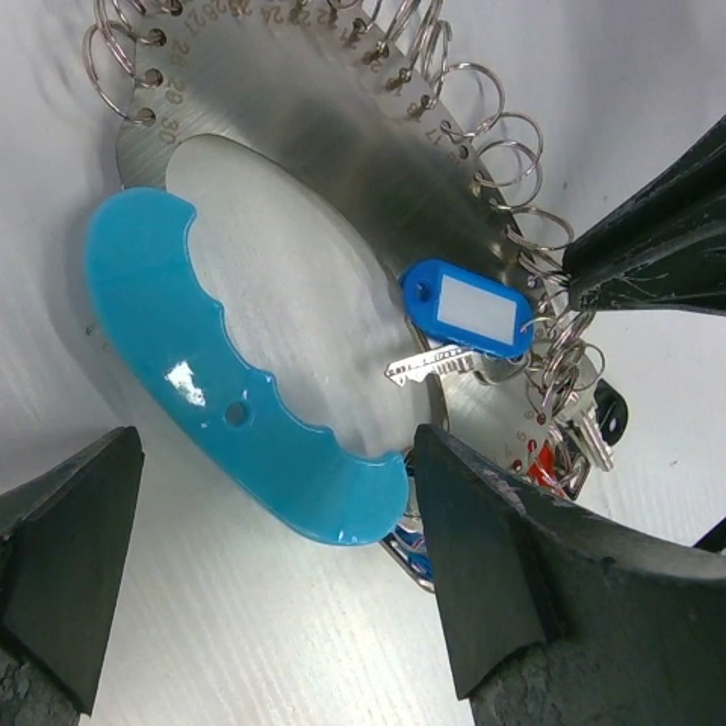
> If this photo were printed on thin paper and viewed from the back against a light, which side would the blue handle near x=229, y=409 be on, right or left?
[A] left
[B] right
B
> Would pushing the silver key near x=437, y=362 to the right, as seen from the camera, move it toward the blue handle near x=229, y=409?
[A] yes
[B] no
B
